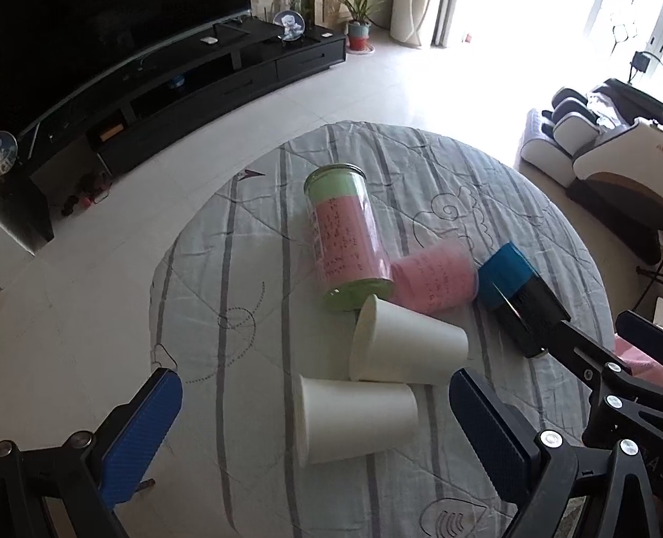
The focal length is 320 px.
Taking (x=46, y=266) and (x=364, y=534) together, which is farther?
(x=46, y=266)

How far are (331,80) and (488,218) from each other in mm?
1710

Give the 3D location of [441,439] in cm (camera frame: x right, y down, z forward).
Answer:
(10.0, 15.1, 24.8)

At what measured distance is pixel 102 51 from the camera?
0.92 metres

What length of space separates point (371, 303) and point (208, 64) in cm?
164.8

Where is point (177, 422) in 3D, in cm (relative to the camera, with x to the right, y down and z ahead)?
(-13.7, 13.8, 24.4)

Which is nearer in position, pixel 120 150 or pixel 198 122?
pixel 120 150

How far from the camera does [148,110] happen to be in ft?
3.88

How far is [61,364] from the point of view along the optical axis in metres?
0.88

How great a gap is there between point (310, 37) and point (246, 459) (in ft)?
6.61

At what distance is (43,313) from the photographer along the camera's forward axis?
3.137 ft

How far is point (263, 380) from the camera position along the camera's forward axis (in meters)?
0.27

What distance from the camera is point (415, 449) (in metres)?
0.24

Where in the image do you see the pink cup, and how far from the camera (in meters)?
(436, 281), 0.268 meters

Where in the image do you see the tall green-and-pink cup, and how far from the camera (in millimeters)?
(347, 242), 269 millimeters

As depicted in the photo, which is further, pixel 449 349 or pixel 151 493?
pixel 151 493

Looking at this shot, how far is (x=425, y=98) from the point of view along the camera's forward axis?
1661mm

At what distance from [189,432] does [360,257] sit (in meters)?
0.21

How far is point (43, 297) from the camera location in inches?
38.93
